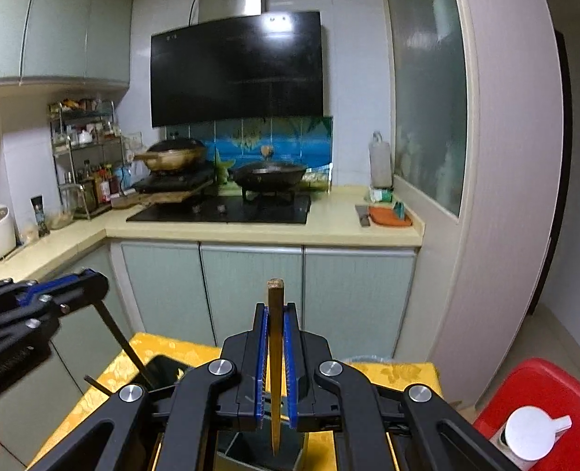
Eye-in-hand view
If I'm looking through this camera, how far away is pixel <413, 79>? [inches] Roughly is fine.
35
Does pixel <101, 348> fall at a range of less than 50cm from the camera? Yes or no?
no
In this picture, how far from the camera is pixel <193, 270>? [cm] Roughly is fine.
100
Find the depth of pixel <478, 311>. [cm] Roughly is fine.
64
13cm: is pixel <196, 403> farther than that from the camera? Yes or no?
no
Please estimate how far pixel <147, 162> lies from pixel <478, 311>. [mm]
1296
